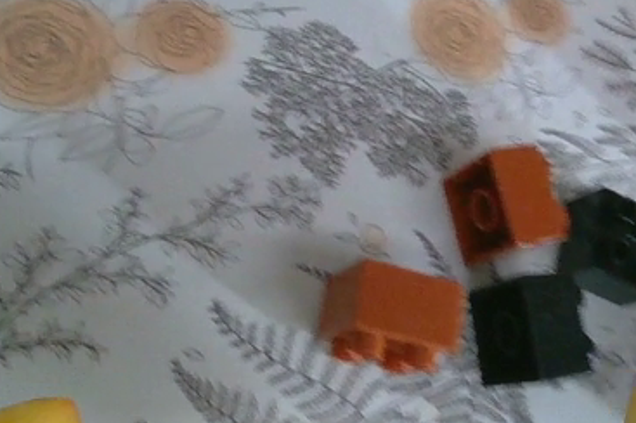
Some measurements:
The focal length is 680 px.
Question: distance camera the black brick @ (527, 326)
Answer: about 19.6 cm

Question: What's the range from the camera to the brown-orange brick @ (392, 312)?
Answer: about 18.0 cm

Question: is the brown-orange brick @ (392, 312) thinner than 8 cm across
(Y/N)
Answer: Y

Question: Teleop here, how wide is the black brick @ (527, 326) so I can set the jaws?
Answer: about 3.5 cm

